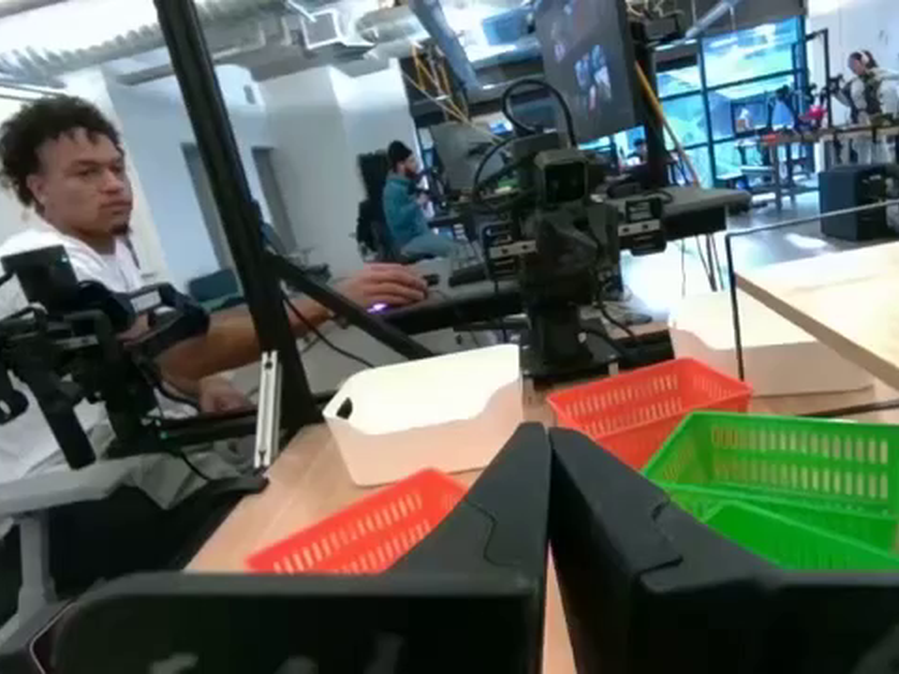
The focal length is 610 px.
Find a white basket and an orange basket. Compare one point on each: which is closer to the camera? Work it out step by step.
White basket: pixel (437, 405), depth ~ 59.3 cm
Orange basket: pixel (358, 542), depth ~ 44.1 cm
Depths: 44.1 < 59.3
Closer to the camera: orange basket
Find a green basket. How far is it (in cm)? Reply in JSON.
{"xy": [821, 468], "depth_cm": 42.4}
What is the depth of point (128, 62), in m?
4.12
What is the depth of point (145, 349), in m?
0.78
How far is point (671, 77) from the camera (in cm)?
438.0
